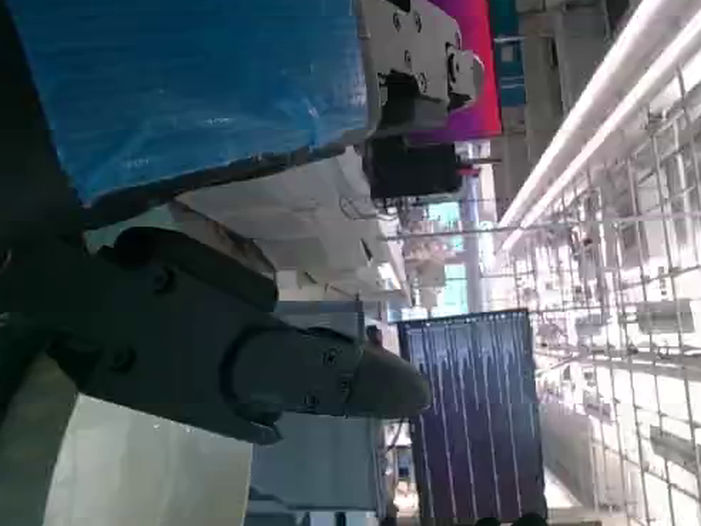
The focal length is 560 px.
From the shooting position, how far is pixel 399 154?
223.4 cm

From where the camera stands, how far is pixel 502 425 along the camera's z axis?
156.4 centimetres

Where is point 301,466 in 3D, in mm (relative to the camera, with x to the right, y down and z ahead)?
(-109, 458, 1255)

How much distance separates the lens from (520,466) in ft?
5.11

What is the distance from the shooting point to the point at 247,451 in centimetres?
44.9

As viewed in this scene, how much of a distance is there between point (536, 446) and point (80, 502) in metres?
1.46

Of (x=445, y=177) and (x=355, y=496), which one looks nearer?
(x=355, y=496)

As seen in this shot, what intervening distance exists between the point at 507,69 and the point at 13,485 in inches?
195.13

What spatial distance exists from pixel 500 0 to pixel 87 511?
5.05m

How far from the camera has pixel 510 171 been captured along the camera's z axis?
17.021 ft

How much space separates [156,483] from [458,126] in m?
1.86

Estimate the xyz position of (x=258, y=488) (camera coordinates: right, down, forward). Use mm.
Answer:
(-208, 513, 1276)

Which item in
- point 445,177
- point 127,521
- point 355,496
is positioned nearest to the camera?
point 127,521

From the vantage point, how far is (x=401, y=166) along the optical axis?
2.23m

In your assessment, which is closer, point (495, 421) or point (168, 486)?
point (168, 486)

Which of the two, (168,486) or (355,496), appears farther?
(355,496)

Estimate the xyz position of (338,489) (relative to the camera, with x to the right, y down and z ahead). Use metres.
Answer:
(-0.026, 0.499, 1.225)

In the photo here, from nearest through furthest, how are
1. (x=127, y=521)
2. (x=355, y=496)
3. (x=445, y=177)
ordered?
(x=127, y=521) < (x=355, y=496) < (x=445, y=177)

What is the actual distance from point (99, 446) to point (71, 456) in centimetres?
2.7

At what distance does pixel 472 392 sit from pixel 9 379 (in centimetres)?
141.9

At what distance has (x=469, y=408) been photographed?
157.2 cm

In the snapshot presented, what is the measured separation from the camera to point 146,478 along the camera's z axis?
1.327 feet

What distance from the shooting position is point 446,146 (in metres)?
2.20
